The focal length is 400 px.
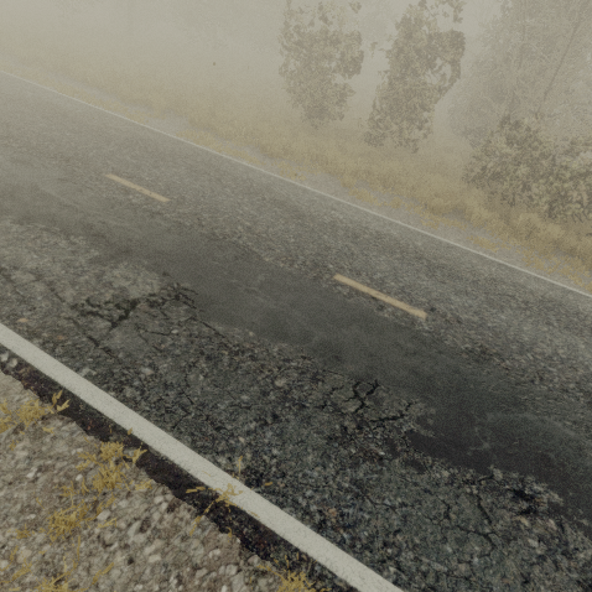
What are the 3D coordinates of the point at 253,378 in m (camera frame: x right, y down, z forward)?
(-0.45, 0.89, 4.23)

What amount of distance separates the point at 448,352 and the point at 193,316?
330 centimetres

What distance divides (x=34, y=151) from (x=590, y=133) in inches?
532

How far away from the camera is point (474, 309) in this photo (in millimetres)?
6172

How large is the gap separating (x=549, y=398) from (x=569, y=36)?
12.7 m

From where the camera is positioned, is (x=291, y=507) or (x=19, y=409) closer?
(x=291, y=507)

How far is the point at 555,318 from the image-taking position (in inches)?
253

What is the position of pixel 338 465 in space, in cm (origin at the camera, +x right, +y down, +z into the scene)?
(40, 155, 354)

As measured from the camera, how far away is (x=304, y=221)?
7.86 metres

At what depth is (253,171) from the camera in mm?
10073

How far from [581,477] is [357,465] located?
7.66ft

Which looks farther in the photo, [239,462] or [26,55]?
[26,55]

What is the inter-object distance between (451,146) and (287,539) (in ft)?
60.7

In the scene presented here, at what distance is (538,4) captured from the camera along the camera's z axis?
14695 millimetres

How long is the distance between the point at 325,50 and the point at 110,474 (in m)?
13.9

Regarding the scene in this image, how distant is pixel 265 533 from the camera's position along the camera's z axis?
9.94ft

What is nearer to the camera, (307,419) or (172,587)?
(172,587)

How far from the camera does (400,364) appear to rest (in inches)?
187

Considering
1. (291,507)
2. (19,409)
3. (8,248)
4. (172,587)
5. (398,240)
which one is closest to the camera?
(172,587)

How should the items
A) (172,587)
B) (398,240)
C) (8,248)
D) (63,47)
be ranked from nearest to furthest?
(172,587) < (8,248) < (398,240) < (63,47)

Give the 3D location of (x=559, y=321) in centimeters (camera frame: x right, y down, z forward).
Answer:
(438, 43, 637)

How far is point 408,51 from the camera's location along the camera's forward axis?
12.6 meters

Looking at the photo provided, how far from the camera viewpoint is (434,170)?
13.0 m
